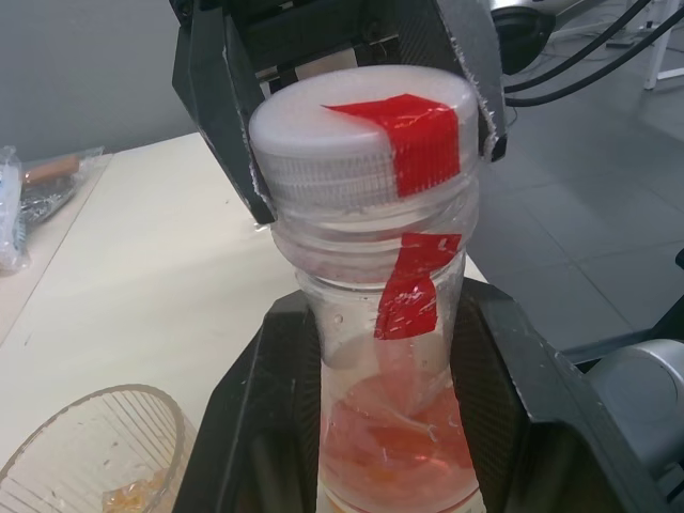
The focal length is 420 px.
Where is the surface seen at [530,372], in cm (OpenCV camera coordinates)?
(2.6, 1.6, 6.0)

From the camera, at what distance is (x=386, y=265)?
6.4 cm

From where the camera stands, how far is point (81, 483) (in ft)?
0.56

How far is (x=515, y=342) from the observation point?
6.4cm

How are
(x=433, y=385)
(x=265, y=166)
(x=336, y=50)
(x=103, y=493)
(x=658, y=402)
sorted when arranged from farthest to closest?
(x=658, y=402) > (x=103, y=493) > (x=336, y=50) > (x=433, y=385) > (x=265, y=166)

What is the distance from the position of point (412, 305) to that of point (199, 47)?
7.0 centimetres

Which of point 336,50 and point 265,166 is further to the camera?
point 336,50

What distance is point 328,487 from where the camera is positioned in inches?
4.20

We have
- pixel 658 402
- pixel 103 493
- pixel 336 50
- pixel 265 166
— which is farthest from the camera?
pixel 658 402

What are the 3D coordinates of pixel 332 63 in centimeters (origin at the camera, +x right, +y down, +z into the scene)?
(-0.3, -5.7, 12.4)

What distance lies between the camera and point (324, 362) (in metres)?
0.09

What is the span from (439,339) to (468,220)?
0.02 m

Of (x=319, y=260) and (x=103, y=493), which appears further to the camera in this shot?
(x=103, y=493)

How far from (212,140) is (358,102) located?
2.6cm

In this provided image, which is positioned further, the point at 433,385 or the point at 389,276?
the point at 433,385

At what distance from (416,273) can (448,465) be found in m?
0.06

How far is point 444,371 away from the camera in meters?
0.09

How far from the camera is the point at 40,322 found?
0.36 metres

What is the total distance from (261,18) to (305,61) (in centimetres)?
1.7

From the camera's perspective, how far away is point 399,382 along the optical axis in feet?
0.27

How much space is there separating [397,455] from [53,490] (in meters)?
0.14

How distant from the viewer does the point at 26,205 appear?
48.2 cm

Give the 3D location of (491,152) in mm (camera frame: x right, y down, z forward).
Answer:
(24, -17, 69)
